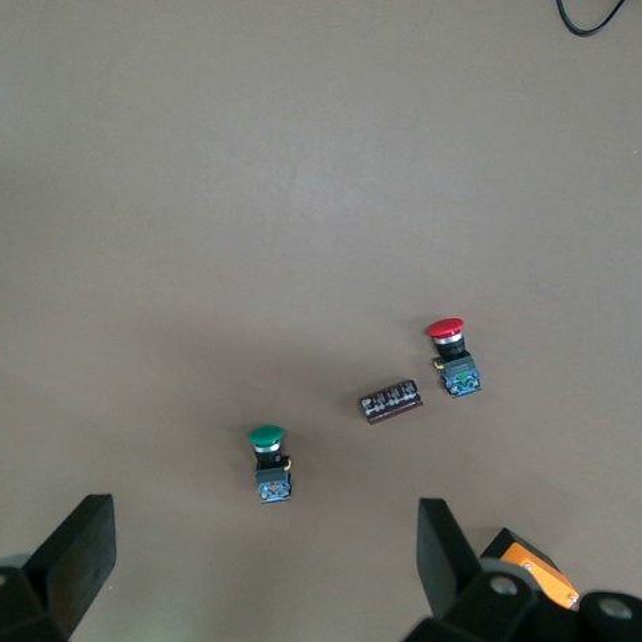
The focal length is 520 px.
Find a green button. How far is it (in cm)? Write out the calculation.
Location: (265, 435)
Opposite edges: (250, 441), (283, 430)
Size in pixels = sqrt((283 - 250)^2 + (441 - 430)^2) = 35 px
Actual size: about 3.8 cm
Depth = focal length * actual size / size in pixels = 520 * 3.8 / 35 = 56.5 cm
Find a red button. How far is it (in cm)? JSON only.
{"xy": [443, 328], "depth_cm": 53.9}
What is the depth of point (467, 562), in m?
0.115
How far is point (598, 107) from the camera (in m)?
0.528
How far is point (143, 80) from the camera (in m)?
0.537
